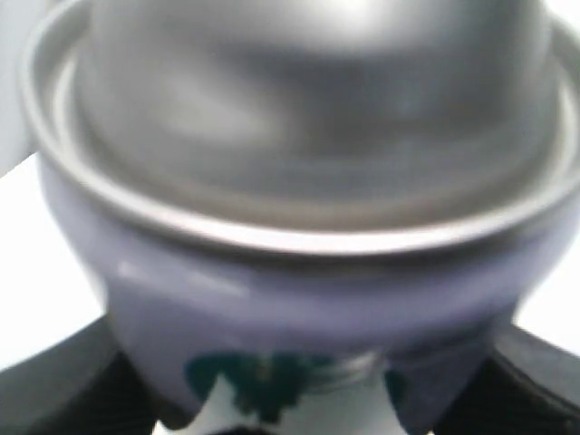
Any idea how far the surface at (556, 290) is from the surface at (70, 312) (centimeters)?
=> The surface at (70, 312) lies at a distance from the surface at (556, 290) of about 42.1 centimeters.
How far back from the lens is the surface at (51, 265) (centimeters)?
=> The estimated depth of the surface at (51, 265) from the camera is 48.4 centimeters.
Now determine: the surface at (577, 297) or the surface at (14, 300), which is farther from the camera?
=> Of the surface at (577, 297) and the surface at (14, 300), the one with the larger depth is the surface at (14, 300).
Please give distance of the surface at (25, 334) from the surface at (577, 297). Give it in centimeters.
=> Between the surface at (25, 334) and the surface at (577, 297), the distance is 48.8 centimeters.
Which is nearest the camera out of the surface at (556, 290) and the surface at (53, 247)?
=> Weighing the surface at (556, 290) against the surface at (53, 247) for camera distance, the nearer is the surface at (556, 290).
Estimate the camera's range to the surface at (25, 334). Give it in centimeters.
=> The distance between the lens and the surface at (25, 334) is 46.1 centimeters.
